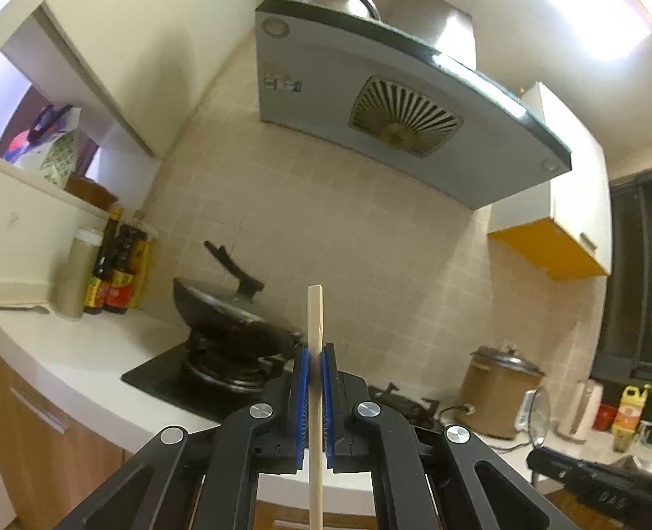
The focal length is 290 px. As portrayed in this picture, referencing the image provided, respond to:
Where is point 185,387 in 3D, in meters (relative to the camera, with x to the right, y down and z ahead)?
(-0.237, 0.203, 0.408)

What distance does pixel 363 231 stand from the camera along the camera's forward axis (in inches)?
37.11

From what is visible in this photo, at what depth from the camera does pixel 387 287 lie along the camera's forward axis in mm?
939

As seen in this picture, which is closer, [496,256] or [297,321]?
[297,321]

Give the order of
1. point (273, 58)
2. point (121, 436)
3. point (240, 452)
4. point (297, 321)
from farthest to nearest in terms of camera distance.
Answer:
point (297, 321), point (273, 58), point (121, 436), point (240, 452)

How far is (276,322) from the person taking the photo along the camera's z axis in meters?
0.477

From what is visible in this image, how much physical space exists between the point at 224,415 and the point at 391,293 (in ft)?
2.272

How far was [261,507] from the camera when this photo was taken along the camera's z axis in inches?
10.57

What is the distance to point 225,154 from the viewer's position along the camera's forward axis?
89.0cm

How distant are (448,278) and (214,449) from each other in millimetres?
1039

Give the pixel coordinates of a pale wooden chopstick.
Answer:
(316, 395)

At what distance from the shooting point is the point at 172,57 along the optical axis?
23.02 inches

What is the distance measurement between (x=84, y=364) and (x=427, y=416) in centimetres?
75.1

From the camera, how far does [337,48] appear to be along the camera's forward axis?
1.732 feet

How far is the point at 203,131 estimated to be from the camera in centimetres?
88.4

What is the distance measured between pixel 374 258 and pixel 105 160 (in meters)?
1.065

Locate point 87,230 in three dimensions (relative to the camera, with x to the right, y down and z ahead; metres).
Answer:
(-0.493, -0.083, 0.438)

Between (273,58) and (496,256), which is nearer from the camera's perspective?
(273,58)
